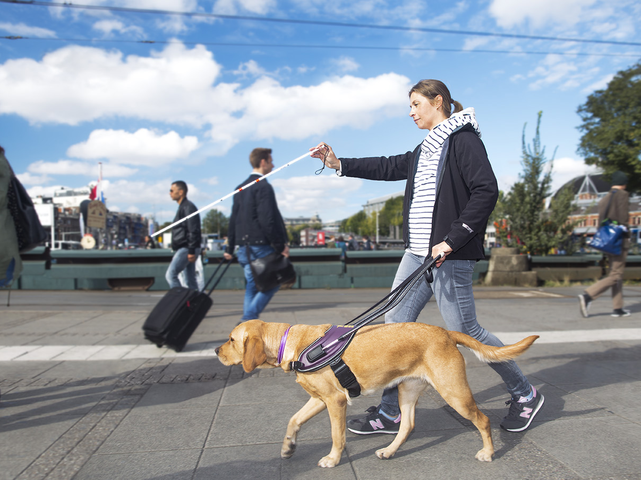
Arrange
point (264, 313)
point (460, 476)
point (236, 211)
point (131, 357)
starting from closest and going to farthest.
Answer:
point (460, 476)
point (131, 357)
point (236, 211)
point (264, 313)

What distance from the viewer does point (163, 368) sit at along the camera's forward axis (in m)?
4.61

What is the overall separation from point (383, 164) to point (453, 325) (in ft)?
3.40

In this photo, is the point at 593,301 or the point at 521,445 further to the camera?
the point at 593,301

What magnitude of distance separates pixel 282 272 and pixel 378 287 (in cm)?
657

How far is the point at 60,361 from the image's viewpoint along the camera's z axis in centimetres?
503

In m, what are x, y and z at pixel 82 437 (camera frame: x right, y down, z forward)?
(-1.12, 0.95, 3.11)

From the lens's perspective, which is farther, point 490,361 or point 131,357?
point 131,357

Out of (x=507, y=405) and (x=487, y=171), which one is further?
(x=507, y=405)

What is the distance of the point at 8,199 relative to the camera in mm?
3905

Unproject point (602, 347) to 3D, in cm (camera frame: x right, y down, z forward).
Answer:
(252, 97, 496)

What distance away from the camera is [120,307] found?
879 cm

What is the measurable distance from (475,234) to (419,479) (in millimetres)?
1068

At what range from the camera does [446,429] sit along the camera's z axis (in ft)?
9.59

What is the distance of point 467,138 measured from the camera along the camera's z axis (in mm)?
2777

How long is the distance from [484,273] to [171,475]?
10.4m

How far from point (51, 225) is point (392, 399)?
4344cm

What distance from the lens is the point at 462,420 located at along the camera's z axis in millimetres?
3060

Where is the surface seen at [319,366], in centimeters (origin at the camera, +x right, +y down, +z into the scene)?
(1, 52, 246)

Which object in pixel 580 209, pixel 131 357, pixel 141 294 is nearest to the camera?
pixel 131 357

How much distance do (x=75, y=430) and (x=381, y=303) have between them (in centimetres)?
167

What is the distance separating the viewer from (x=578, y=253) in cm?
1264

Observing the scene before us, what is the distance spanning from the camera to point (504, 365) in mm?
2754
